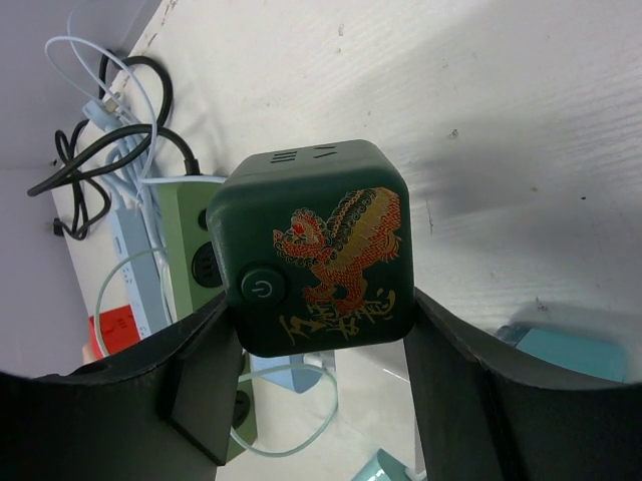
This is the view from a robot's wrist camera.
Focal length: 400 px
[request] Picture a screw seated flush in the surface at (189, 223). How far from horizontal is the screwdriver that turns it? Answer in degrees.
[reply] 4 degrees
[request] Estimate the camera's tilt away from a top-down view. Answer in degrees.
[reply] 48 degrees
